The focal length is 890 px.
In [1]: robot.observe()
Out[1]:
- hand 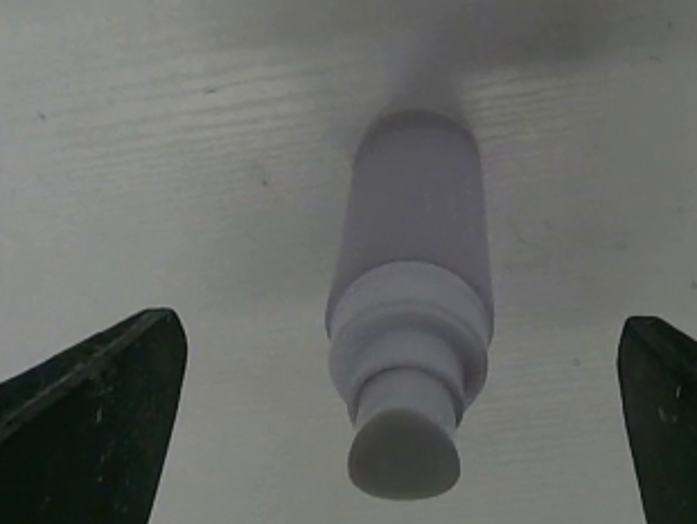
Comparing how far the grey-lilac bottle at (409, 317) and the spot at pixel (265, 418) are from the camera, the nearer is the grey-lilac bottle at (409, 317).
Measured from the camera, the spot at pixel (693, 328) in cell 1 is 24 cm away.
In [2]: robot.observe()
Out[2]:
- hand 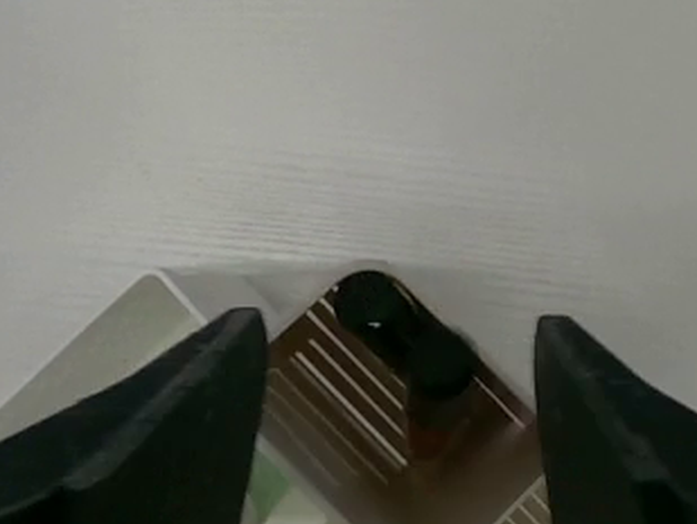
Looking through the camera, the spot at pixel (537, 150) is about 32 cm away.
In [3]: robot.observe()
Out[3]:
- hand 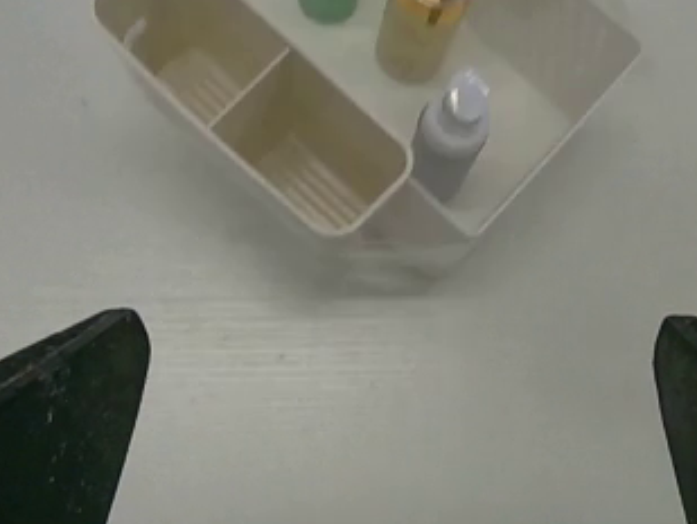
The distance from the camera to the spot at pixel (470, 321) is 44 cm.
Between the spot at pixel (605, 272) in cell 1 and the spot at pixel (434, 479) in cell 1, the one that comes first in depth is the spot at pixel (434, 479) in cell 1.
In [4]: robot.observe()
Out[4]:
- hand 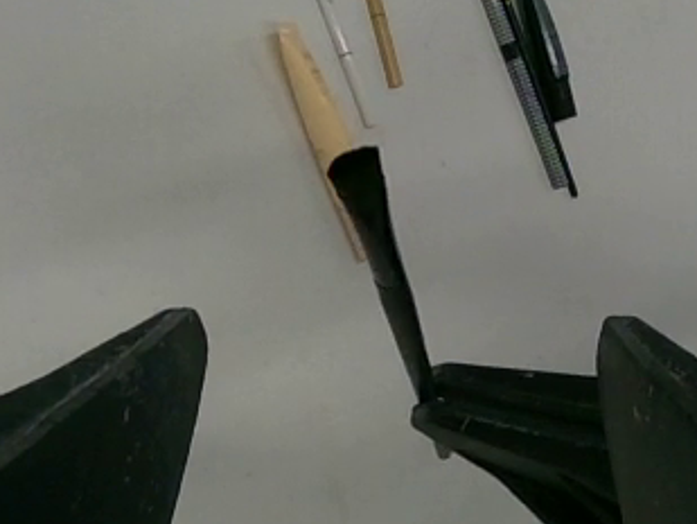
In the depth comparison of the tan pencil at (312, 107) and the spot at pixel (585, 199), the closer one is the tan pencil at (312, 107).
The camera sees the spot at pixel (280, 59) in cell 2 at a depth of 33 cm.
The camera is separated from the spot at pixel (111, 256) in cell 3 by 43 cm.
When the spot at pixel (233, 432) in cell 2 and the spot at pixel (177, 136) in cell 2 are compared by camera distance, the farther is the spot at pixel (177, 136) in cell 2.
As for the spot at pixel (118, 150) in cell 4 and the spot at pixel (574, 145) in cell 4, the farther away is the spot at pixel (574, 145) in cell 4.
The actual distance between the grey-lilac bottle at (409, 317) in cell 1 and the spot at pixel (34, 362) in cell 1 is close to 15 cm.
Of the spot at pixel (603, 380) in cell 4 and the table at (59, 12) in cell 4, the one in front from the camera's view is the spot at pixel (603, 380) in cell 4.
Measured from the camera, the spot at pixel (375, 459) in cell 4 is 46 cm away.
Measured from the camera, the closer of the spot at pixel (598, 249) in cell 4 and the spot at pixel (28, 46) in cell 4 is the spot at pixel (28, 46) in cell 4.
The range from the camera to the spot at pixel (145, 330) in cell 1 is 14 cm.
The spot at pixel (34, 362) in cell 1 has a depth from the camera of 26 cm.
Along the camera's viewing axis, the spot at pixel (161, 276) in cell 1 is 24 cm out.
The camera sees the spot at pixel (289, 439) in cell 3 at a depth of 42 cm.
